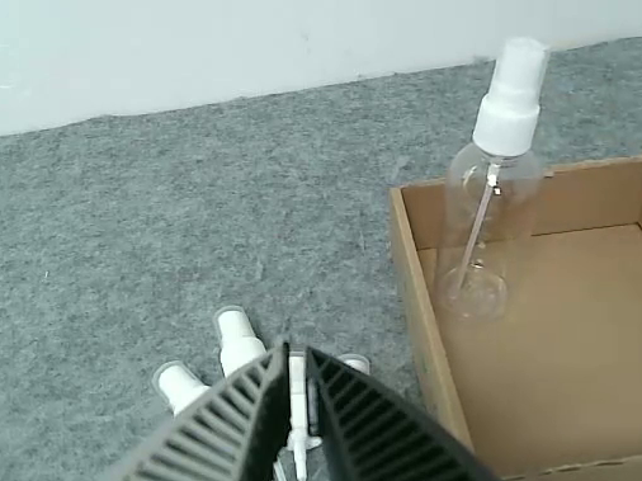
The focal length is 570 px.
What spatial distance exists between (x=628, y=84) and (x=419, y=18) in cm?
18.1

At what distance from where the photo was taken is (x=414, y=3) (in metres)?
0.467

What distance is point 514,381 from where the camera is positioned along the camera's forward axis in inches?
11.18

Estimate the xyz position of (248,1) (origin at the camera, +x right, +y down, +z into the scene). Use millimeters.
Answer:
(-55, -181, 447)

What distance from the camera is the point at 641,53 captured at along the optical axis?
0.496 m

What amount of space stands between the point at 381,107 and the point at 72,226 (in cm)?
24.8

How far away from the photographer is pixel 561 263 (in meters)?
0.334

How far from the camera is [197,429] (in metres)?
0.098

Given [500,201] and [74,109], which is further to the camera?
[74,109]

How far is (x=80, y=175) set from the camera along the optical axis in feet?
1.431

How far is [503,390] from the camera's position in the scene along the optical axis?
28.1 centimetres

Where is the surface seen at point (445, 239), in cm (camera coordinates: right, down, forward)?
(6.4, -0.1, 28.9)

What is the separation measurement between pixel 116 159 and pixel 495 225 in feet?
0.999

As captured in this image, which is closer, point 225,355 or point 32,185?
point 225,355

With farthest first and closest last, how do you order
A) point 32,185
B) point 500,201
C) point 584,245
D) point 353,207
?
point 32,185, point 353,207, point 584,245, point 500,201

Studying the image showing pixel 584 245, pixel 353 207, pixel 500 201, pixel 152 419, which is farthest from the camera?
pixel 353 207

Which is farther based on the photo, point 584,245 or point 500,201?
point 584,245

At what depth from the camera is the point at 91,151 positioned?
1.495ft

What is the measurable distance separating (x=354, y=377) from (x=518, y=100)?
0.152m

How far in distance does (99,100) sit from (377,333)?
12.47 inches

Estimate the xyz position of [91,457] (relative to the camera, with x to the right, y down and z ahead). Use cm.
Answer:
(-11.0, 10.5, 27.9)

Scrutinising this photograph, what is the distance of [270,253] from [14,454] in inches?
6.77

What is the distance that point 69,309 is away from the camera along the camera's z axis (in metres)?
0.348
